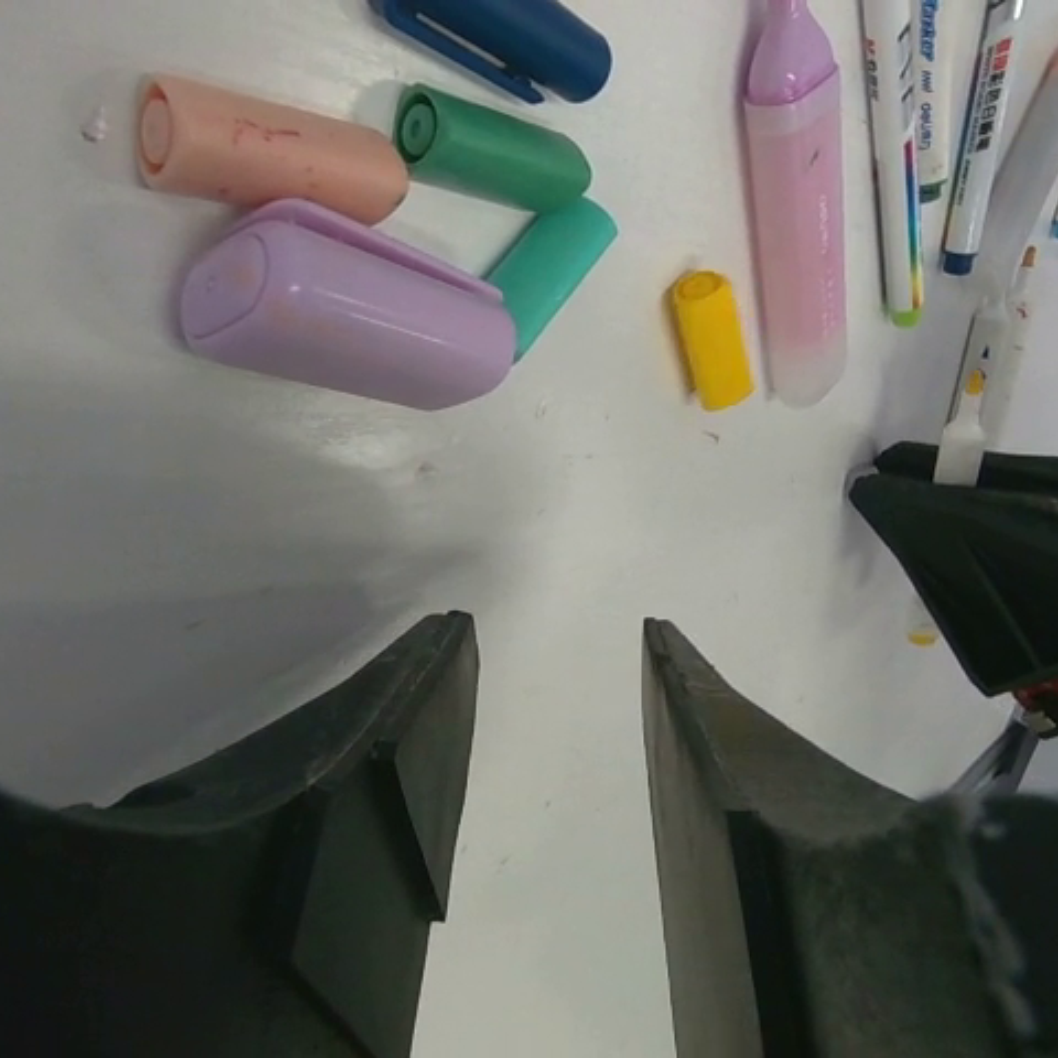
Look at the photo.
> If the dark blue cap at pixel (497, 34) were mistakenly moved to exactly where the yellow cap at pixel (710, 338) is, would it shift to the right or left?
right
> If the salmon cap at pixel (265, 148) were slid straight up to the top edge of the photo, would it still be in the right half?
no
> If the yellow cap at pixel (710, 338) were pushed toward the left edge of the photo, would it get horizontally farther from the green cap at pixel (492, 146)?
no
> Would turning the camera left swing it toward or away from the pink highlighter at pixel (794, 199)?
away from
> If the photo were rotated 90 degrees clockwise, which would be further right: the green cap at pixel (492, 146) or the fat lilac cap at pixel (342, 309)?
the green cap
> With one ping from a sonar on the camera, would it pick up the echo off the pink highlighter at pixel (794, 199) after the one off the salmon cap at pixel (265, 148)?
yes
